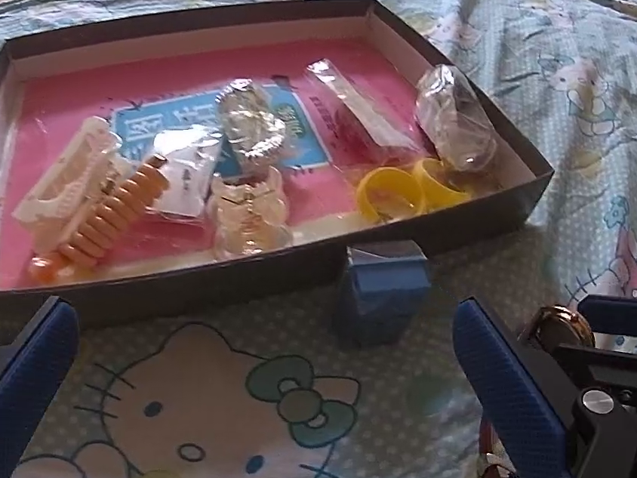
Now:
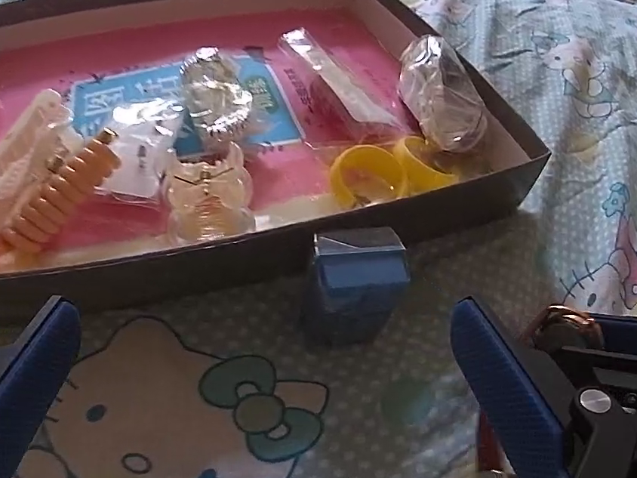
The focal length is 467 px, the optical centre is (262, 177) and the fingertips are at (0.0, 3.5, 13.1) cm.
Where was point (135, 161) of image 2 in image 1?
[181, 183]
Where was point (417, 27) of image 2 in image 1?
[432, 56]
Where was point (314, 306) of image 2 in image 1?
[347, 311]
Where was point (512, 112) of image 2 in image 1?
[519, 134]
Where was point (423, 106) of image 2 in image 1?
[439, 130]
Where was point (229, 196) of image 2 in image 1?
[271, 214]
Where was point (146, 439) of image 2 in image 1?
[199, 431]
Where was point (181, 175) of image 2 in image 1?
[227, 196]
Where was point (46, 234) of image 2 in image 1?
[102, 249]
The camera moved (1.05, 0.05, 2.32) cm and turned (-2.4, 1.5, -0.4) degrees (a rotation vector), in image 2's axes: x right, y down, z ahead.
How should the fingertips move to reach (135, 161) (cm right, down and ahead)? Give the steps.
In image 1: (181, 183)
Lens distortion: too large to triangulate
Estimated depth ≈ 20.5 cm
Right of the camera = (x - centre x) · depth / focal length = (135 - 262) · 20.5 / 467 = -5.6 cm
Down from the camera = (y - centre y) · depth / focal length = (161 - 177) · 20.5 / 467 = -0.7 cm
Offset = (right, down, depth) - fingertips = (-5.6, -0.7, 20.5) - (0.0, 3.5, 13.1) = (-5.6, -4.2, 7.4) cm
Between the fingers? no
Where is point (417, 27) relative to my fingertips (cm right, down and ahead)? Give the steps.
In image 1: (432, 56)
Lens distortion: too large to triangulate
Estimated depth ≈ 28.3 cm
Right of the camera ≈ 10.2 cm
Down from the camera ≈ -9.8 cm
Offset = (right, down, depth) - fingertips = (10.2, -9.8, 28.3) - (0.0, 3.5, 13.1) = (10.2, -13.3, 15.2) cm
Between the fingers? no
